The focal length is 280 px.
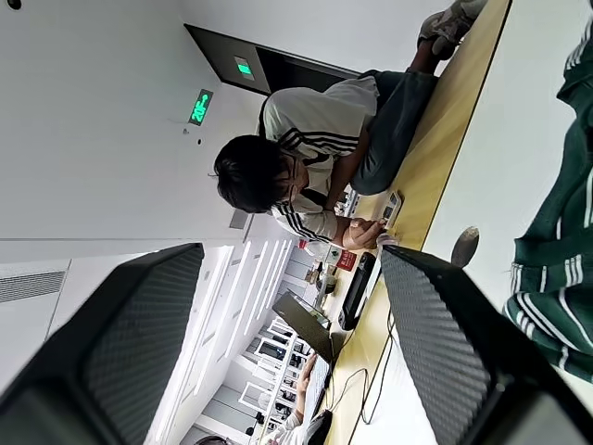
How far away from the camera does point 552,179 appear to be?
0.664 ft

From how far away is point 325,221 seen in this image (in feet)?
3.254

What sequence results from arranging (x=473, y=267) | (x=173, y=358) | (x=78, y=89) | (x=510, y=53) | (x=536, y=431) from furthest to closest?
(x=78, y=89) > (x=510, y=53) > (x=473, y=267) > (x=173, y=358) > (x=536, y=431)

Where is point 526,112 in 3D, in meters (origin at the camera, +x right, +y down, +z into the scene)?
(0.220, -0.119, 0.268)

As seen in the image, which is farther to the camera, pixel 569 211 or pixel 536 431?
pixel 569 211

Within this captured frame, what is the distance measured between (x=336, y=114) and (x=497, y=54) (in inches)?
18.31

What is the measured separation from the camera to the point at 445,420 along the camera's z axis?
0.202ft

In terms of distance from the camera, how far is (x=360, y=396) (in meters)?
0.460

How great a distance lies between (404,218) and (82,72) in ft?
6.836

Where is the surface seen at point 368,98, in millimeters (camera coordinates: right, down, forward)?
(251, -491, 993)

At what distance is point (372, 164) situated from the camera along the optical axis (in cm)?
89.6

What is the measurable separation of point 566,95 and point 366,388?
0.433 meters

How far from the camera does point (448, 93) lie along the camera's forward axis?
612 millimetres

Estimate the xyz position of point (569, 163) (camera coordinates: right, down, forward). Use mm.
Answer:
(177, -48, 181)

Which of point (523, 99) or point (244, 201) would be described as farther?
point (244, 201)

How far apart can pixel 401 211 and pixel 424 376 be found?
622mm

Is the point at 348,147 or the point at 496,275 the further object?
the point at 348,147

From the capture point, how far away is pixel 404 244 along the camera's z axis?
52.1 cm

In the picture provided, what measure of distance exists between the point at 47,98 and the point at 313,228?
5.645ft

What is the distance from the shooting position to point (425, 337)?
0.069 m

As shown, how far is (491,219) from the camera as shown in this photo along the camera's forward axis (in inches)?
10.39

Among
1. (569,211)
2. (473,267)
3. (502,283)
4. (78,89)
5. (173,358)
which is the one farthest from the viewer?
(78,89)

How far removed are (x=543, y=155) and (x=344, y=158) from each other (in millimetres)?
711
